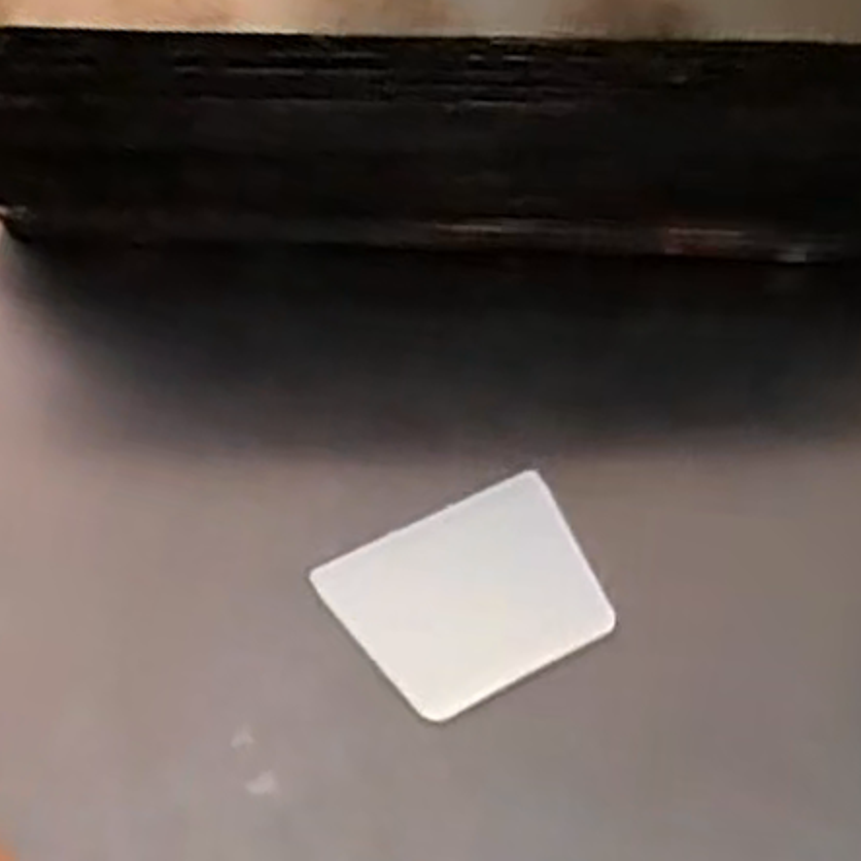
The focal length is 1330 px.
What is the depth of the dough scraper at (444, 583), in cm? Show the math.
Endpoints: (362, 652), (576, 539)
True size ~ 11.8 cm
Apparent size = sqrt((576 - 362)**2 + (652 - 539)**2) = 242 px
Depth = focal length * true size / apparent size = 1330 * 11.8 / 242 = 64.9 cm
